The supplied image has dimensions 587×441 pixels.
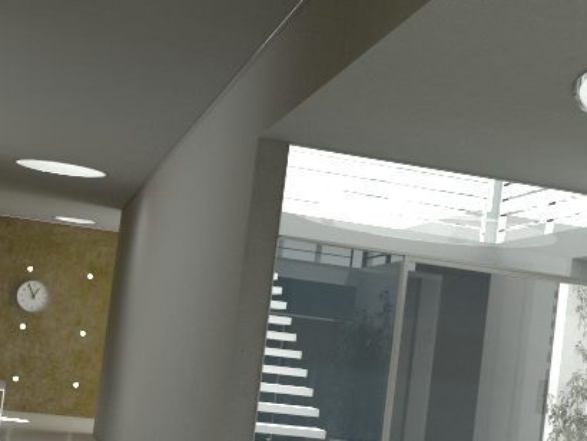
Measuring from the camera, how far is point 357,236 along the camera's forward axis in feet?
26.4

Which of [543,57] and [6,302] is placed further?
[6,302]

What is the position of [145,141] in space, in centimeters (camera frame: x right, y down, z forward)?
(-140, -75, 1250)

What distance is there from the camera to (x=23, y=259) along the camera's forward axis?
22415mm

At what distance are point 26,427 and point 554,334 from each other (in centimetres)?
1198

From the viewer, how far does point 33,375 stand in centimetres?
2228

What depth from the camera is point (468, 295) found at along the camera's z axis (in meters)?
8.12

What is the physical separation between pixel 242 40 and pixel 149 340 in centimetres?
526

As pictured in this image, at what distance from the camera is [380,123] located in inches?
276

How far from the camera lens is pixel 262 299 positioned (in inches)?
310

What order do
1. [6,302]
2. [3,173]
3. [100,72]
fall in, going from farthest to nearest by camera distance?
[6,302] → [3,173] → [100,72]

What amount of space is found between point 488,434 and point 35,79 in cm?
460

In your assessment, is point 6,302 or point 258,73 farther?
point 6,302

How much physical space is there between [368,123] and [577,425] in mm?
2643

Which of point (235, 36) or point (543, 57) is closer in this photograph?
point (543, 57)

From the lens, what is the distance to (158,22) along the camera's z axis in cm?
793

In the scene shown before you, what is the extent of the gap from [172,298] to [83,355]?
11.6m

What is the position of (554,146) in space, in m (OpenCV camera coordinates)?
(1.45, -0.41, 6.99)

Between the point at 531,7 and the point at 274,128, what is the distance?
3.19 metres

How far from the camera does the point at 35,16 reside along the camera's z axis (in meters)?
8.22

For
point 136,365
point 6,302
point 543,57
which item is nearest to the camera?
point 543,57

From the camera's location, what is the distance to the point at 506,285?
8.18 m

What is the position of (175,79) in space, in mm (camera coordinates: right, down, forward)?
(-848, -1022, 9510)
